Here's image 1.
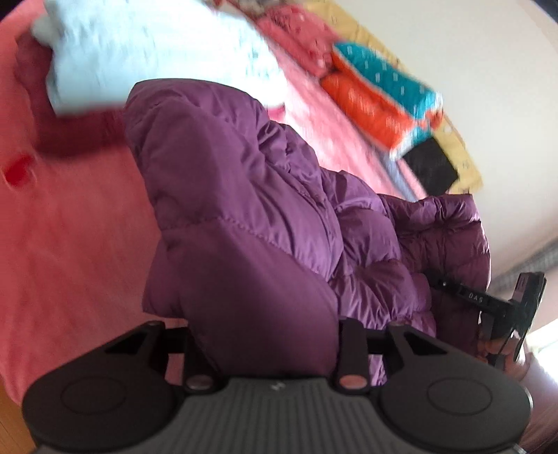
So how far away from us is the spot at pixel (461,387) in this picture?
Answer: approximately 4.8 cm
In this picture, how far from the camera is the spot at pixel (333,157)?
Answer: approximately 75.6 cm
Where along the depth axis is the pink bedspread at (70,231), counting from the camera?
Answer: approximately 16.6 cm
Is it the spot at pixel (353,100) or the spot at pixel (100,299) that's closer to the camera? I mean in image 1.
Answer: the spot at pixel (100,299)
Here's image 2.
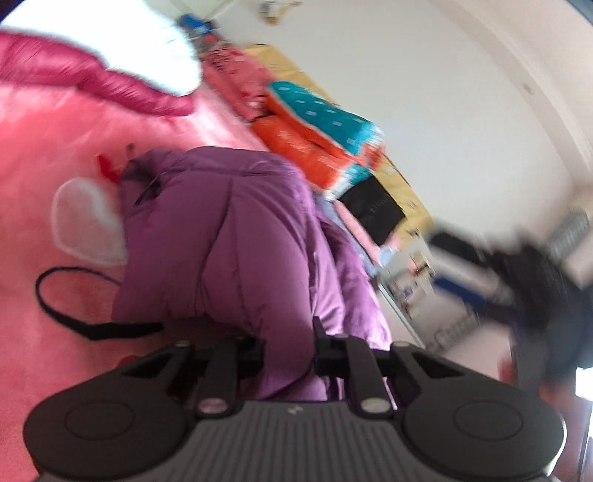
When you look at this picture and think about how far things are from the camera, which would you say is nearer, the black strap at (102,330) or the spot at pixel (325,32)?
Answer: the black strap at (102,330)
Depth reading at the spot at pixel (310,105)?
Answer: approximately 118.2 cm
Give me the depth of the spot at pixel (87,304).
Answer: approximately 13.1 cm
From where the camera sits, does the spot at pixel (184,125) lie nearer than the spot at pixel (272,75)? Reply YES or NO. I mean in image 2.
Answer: YES
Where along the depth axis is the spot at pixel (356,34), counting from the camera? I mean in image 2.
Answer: approximately 155.5 cm
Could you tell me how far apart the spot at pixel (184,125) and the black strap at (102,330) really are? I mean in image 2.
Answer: approximately 50.5 cm
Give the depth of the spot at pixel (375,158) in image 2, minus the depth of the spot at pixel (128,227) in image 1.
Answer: 124.8 cm
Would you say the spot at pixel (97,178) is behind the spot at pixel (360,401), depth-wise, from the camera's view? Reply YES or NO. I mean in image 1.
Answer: YES
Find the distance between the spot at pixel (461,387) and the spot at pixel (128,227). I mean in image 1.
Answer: approximately 25.6 cm
